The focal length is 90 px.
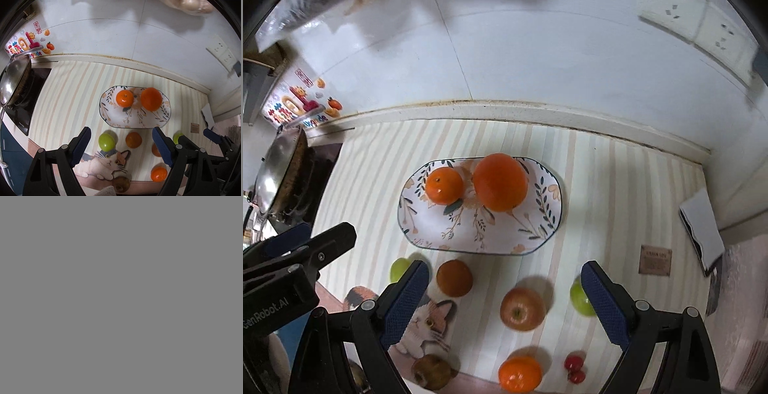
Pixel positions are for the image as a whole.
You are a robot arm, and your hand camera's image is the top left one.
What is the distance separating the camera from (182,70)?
354 mm

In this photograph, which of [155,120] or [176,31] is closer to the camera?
[176,31]

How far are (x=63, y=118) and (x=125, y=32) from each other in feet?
1.314

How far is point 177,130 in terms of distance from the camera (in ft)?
1.091

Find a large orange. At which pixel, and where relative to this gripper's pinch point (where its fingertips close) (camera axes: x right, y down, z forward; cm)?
(151, 99), offset (10.0, -4.5, 16.1)

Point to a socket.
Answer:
[221,51]

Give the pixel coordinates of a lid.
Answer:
[13, 81]

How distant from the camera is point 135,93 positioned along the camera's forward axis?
0.363 metres

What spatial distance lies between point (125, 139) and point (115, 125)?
0.060 meters

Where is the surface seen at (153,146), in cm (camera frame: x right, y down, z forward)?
(12.0, 16.5, 30.8)

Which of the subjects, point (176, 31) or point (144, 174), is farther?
point (144, 174)

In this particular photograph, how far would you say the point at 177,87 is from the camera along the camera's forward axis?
1.338 feet

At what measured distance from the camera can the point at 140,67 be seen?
1.311 feet

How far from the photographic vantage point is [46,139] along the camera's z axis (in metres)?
0.276

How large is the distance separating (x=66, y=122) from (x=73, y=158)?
0.308m

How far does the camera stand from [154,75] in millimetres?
419

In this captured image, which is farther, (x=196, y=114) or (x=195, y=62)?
(x=196, y=114)

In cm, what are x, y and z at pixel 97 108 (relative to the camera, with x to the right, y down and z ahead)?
(-9.1, 2.3, 34.4)

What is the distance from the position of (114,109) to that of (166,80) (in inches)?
11.45

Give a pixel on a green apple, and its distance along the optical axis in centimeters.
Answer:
[106, 142], 26.1 centimeters

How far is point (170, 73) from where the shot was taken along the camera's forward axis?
38.5 cm

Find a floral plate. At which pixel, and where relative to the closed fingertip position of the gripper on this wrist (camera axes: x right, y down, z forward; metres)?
[150,120], offset (0.112, 0.035, 0.202)
